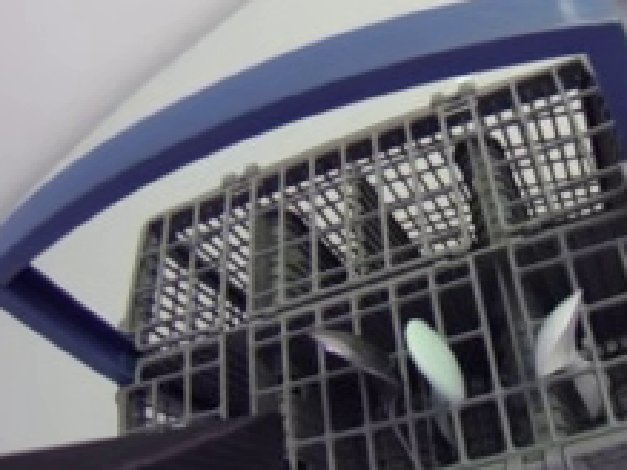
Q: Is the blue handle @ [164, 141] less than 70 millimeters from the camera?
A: No
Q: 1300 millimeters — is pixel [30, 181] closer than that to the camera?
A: Yes
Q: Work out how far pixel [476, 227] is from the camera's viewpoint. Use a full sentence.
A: The camera sees pixel [476, 227] at a depth of 224 millimeters.
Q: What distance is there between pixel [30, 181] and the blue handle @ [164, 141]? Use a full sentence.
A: Measured point to point, pixel [30, 181] and the blue handle @ [164, 141] are 562 millimeters apart.
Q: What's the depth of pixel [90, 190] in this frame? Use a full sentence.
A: From the lens, pixel [90, 190] is about 166 millimeters away.
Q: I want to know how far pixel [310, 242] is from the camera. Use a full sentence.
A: Pixel [310, 242] has a depth from the camera of 259 millimeters.
